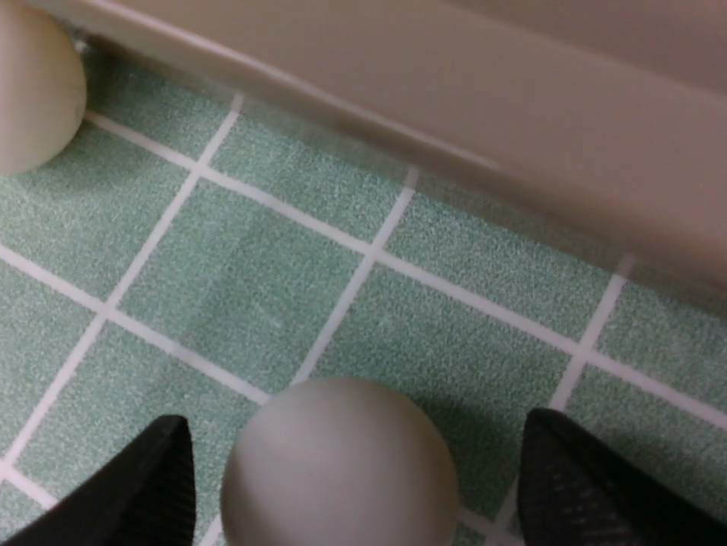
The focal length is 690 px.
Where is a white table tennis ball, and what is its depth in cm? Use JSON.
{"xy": [341, 480], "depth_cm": 10.5}
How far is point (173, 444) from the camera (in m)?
0.107
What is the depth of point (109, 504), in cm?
8.8
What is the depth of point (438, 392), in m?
0.142
